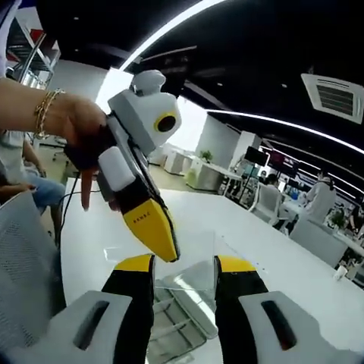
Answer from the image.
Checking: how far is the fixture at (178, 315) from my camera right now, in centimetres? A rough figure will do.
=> 21 centimetres.
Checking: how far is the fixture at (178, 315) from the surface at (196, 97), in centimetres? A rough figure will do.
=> 540 centimetres.
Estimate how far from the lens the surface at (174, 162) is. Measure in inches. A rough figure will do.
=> 198 inches.
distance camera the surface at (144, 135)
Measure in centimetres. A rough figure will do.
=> 17 centimetres.
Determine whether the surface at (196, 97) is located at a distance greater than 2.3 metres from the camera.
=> Yes.
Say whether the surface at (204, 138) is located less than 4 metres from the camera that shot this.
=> No.
